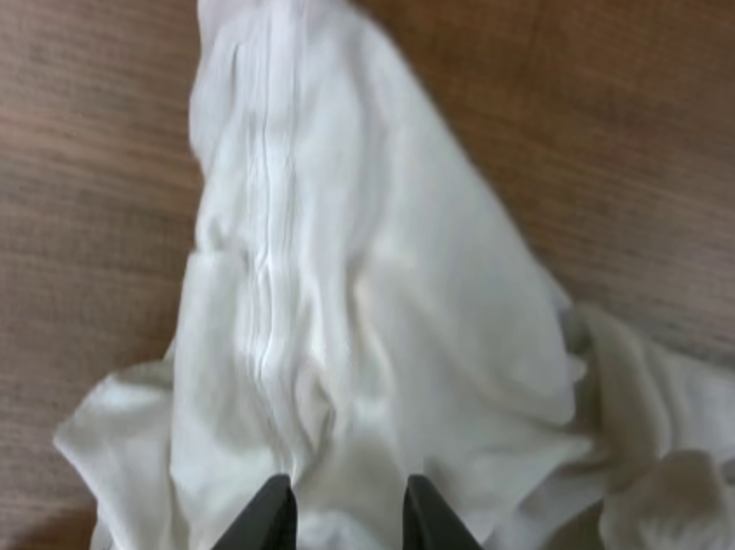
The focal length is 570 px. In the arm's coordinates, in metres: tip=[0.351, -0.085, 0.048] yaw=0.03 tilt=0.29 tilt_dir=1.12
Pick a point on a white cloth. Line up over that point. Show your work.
White cloth: at (385, 355)
Where the gripper would land: (329, 420)
Offset right in the image ≈ 0.013 m
Offset up in the image ≈ 0.014 m
Image right, in the arm's axes = (cos(yaw), sin(yaw)) = (cos(0.03), sin(0.03)) = (1.000, 0.030)
Image up, in the arm's axes = (-sin(yaw), cos(yaw)) = (-0.030, 1.000)
Move = offset right × image right + offset up × image up = 0.013 × (1.000, 0.030) + 0.014 × (-0.030, 1.000) = (0.013, 0.014) m
New position = tip + move = (0.351, -0.085) + (0.013, 0.014) = (0.364, -0.071) m
Length of the move = √(0.013² + 0.014²) = 0.019 m
Lined up before the move (within 0.02 m)? 0.019 < 0.02, so yes
